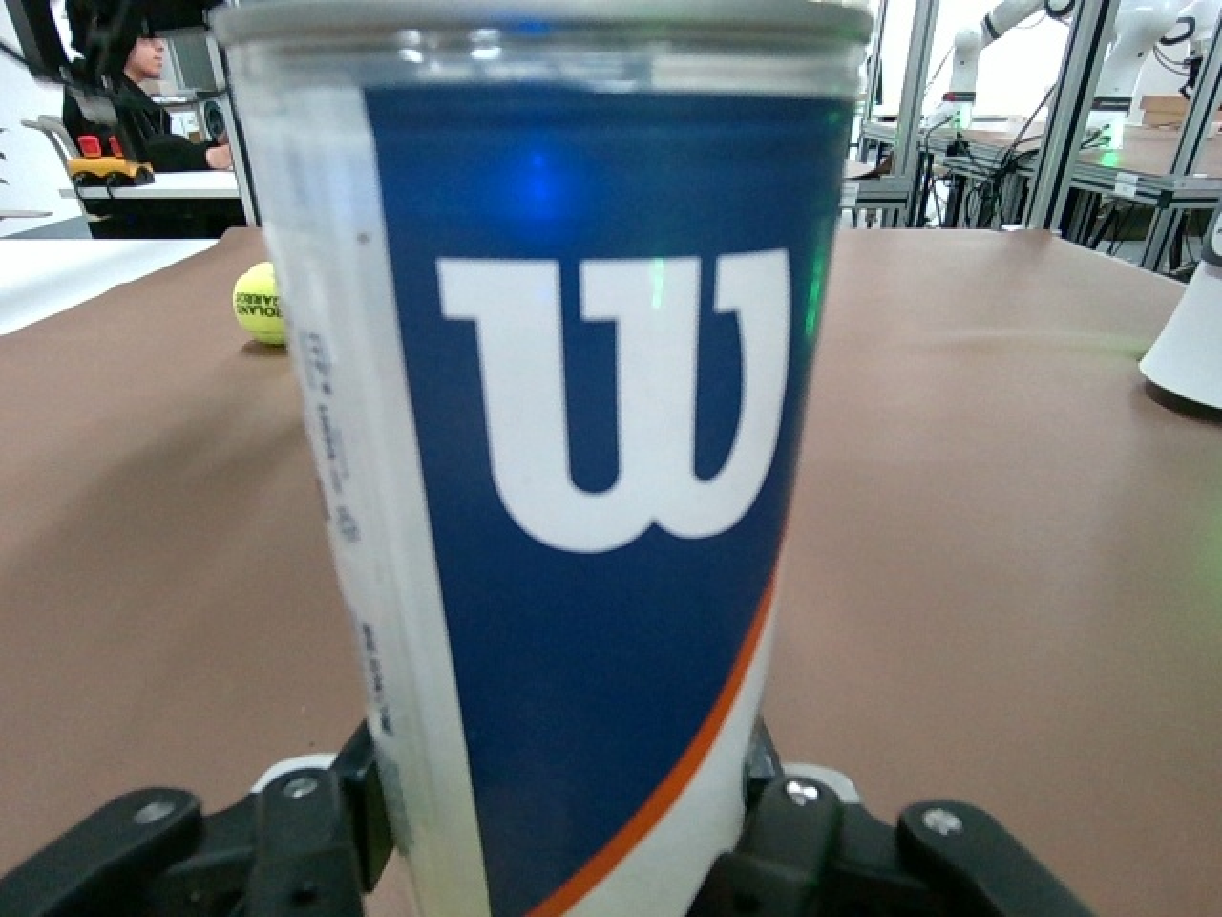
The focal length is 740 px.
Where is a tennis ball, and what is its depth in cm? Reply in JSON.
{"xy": [256, 300], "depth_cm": 60.9}
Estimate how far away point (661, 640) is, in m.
0.090
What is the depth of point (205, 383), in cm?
55.4
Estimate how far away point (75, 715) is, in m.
0.265
